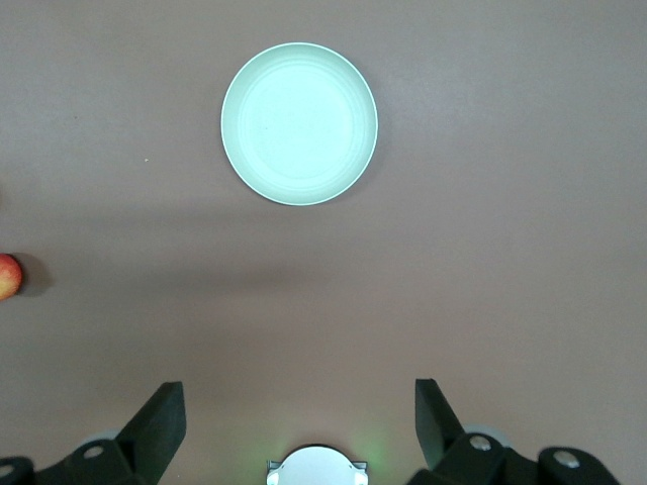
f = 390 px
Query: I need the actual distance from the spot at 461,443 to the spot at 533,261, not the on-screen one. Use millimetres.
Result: 595 mm
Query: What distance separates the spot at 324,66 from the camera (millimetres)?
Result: 550 mm
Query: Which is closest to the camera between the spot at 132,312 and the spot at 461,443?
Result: the spot at 461,443
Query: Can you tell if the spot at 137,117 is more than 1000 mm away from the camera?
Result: no
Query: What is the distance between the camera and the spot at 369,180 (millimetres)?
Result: 596 mm
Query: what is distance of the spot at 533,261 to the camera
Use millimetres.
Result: 621 mm
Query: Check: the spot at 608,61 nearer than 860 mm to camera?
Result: yes
